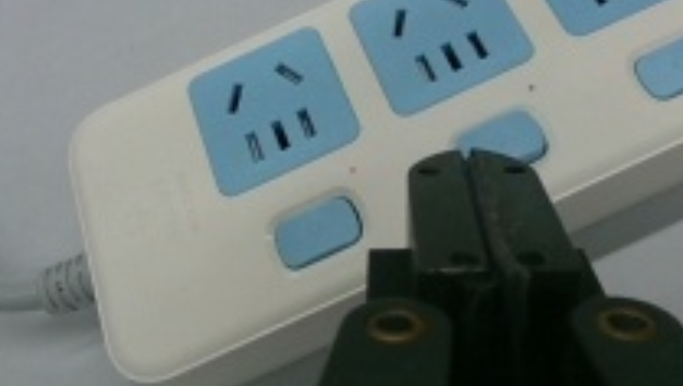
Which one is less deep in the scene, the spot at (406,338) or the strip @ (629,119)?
spot at (406,338)
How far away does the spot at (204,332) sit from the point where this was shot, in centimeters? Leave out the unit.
15
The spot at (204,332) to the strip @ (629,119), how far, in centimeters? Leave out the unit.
10
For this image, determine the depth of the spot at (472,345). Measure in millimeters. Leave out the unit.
79
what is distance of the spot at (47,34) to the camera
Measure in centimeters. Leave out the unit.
23
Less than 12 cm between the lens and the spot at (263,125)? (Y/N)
N
